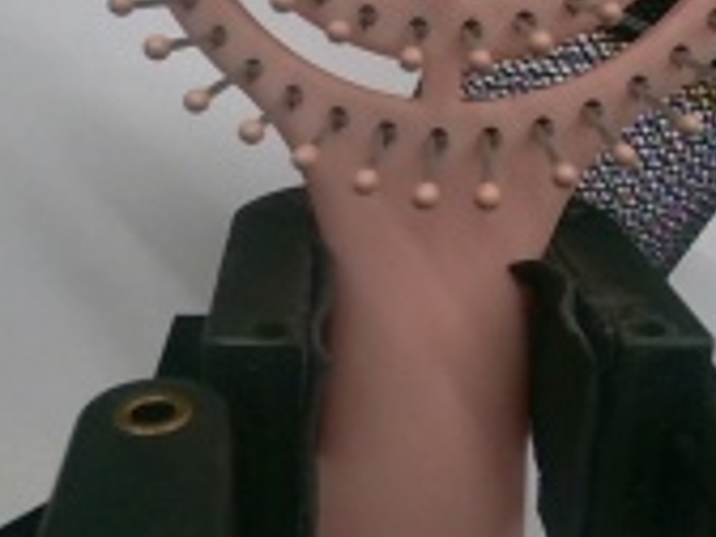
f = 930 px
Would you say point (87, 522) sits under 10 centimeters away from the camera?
Yes

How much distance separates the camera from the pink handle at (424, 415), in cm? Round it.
9

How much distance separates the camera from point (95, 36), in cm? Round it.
30

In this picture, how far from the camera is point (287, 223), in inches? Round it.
4

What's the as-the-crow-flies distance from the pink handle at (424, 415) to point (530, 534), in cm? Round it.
13

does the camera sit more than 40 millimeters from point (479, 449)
Yes

